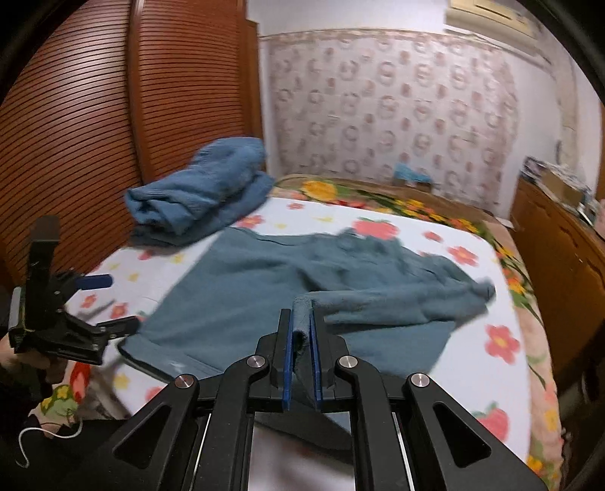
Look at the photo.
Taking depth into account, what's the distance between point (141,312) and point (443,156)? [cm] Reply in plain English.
~211.0 cm
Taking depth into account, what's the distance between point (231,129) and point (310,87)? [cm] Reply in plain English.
~115.0 cm
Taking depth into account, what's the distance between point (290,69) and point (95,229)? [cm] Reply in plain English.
~201.6 cm
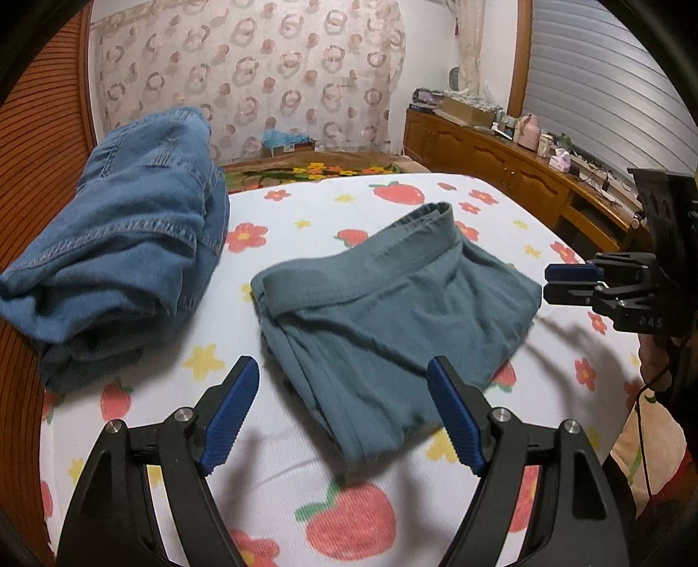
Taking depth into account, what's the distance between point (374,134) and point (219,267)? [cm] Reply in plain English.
~203.1 cm
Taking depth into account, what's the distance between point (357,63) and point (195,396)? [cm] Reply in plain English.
~211.4 cm
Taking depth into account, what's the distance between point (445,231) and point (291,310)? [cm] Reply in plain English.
~14.2 cm
